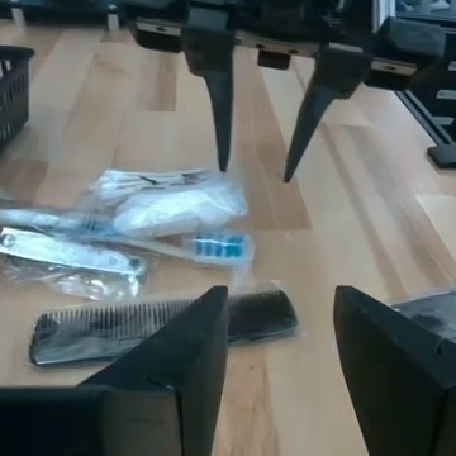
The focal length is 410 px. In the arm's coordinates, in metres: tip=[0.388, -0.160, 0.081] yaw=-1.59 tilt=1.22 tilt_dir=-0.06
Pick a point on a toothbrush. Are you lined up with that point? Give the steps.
Toothbrush: at (115, 233)
Spot straight below the gripper: (255, 448)
Offset right in the image: about -0.078 m
Offset up in the image: about 0.100 m
Image right, in the arm's axes = (cos(yaw), sin(yaw)) = (cos(-1.59), sin(-1.59)) = (-0.019, -1.000)
Image up, in the arm's axes = (-sin(yaw), cos(yaw)) = (1.000, -0.019)
Move = offset right * image right + offset up * image up = -0.078 * (-0.019, -1.000) + 0.100 * (1.000, -0.019) = (0.101, 0.076) m
Goal = tip + move = (0.388, -0.160) + (0.101, 0.076) = (0.489, -0.084) m
Distance to move = sqrt(0.101^2 + 0.076^2) = 0.126 m
Lined up (within 0.02 m)? 0.126 >= 0.02, so no
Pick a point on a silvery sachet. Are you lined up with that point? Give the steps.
Silvery sachet: at (69, 255)
Spot straight below the gripper: (255, 448)
Offset right in the image: about -0.103 m
Offset up in the image: about 0.093 m
Image right, in the arm's axes = (cos(yaw), sin(yaw)) = (cos(-1.59), sin(-1.59)) = (-0.019, -1.000)
Image up, in the arm's axes = (-sin(yaw), cos(yaw)) = (1.000, -0.019)
Move = offset right * image right + offset up * image up = -0.103 * (-0.019, -1.000) + 0.093 * (1.000, -0.019) = (0.095, 0.101) m
Goal = tip + move = (0.388, -0.160) + (0.095, 0.101) = (0.483, -0.059) m
Distance to move = sqrt(0.095^2 + 0.101^2) = 0.139 m
Lined up (within 0.02 m)? 0.139 >= 0.02, so no
